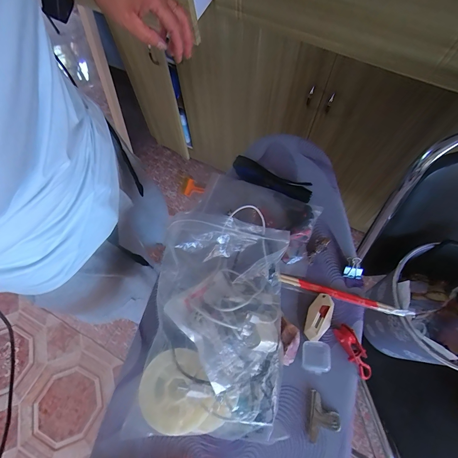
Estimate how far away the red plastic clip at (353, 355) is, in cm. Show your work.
Edge pixels: (339, 326), (370, 377)
Real span parallel to the image plane ≈ 7.8 cm
Apparent span = sqrt((370 - 339)^2 + (377 - 326)^2) = 60 px
Focal length ≈ 280 px
Distance from the camera = focal length * real span / apparent span = 280 * 7.8 / 60 = 36.4 cm
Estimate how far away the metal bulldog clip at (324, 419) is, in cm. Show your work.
Edge pixels: (314, 389), (313, 443)
Real span parallel to the image plane ≈ 6.4 cm
Apparent span = sqrt((314 - 313)^2 + (443 - 389)^2) = 54 px
Distance from the camera = focal length * real span / apparent span = 280 * 6.4 / 54 = 33.2 cm
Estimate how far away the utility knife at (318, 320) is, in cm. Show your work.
Edge pixels: (323, 293), (313, 341)
Real span parallel to the image plane ≈ 6.6 cm
Apparent span = sqrt((323 - 313)^2 + (341 - 293)^2) = 49 px
Distance from the camera = focal length * real span / apparent span = 280 * 6.6 / 49 = 37.7 cm
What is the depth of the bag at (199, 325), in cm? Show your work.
Edge pixels: (235, 217), (191, 436)
Real span parallel to the image plane ≈ 27.2 cm
Apparent span = sqrt((235 - 191)^2 + (436 - 217)^2) = 223 px
Distance from the camera = focal length * real span / apparent span = 280 * 27.2 / 223 = 34.2 cm
